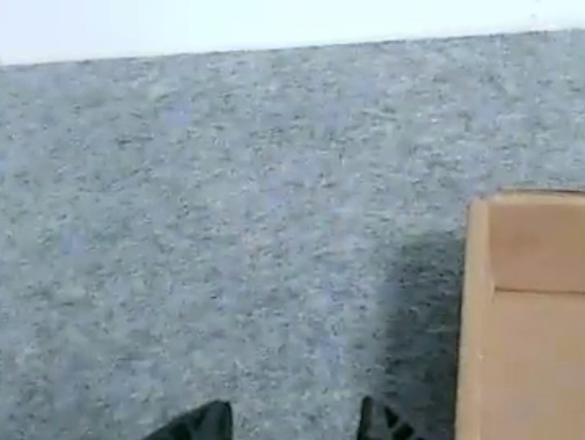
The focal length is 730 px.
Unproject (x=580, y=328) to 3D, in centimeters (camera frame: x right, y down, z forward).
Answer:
(9.0, 3.4, 22.9)

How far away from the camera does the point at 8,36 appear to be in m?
0.38

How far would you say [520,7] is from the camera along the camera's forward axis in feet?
1.18

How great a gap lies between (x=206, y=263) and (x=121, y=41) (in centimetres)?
16.0

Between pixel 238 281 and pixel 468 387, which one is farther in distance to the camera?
pixel 238 281

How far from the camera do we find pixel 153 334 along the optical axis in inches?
9.70

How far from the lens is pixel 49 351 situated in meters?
0.24

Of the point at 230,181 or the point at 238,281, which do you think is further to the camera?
the point at 230,181

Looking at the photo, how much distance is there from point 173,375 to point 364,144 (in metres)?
0.13

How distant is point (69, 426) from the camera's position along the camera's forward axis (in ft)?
0.73

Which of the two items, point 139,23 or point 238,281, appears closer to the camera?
point 238,281

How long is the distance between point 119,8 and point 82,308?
17.1cm

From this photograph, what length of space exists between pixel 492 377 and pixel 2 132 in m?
0.24

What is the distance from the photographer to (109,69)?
1.228ft

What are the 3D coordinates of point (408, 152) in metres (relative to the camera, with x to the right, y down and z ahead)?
(0.047, -0.028, 0.306)

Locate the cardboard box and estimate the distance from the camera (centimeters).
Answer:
(528,242), 22.6 centimeters

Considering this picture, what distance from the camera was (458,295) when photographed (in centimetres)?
24.7

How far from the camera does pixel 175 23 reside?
0.37 metres
